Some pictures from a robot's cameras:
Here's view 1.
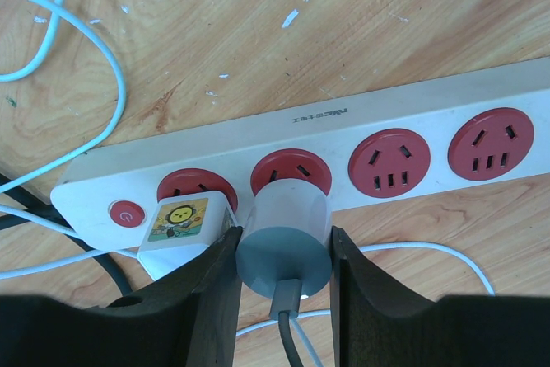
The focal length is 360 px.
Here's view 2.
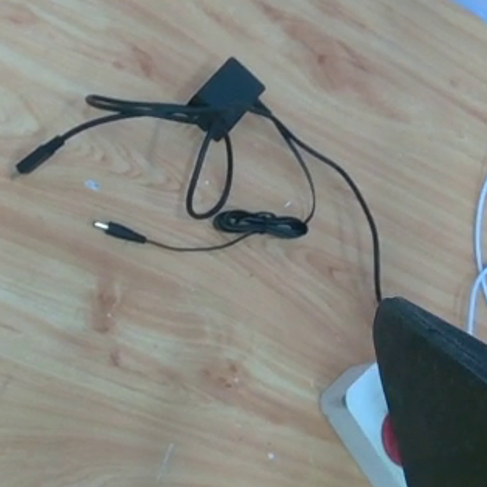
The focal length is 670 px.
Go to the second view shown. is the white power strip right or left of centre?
Right.
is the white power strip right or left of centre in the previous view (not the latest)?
Right.
